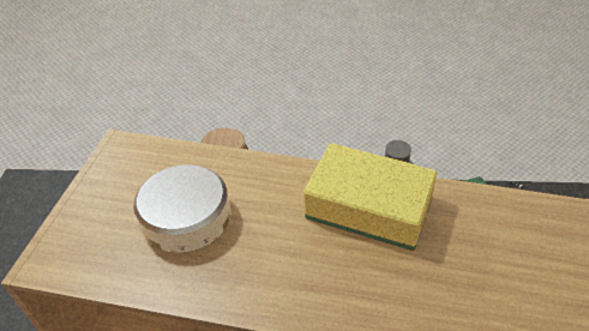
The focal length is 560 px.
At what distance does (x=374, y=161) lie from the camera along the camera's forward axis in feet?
1.766

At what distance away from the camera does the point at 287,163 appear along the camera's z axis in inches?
23.51

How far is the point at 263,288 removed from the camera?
1.618 ft

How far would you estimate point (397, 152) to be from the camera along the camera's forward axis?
63.8cm

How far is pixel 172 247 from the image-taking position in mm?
514

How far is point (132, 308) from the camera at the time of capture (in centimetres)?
48.9

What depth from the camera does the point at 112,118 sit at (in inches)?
79.59

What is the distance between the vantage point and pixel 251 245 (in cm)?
52.6

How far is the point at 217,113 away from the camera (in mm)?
2018

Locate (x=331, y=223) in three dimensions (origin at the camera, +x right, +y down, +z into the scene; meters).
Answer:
(0.036, 0.055, 0.532)

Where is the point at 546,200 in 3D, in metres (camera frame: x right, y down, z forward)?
(0.252, 0.035, 0.546)
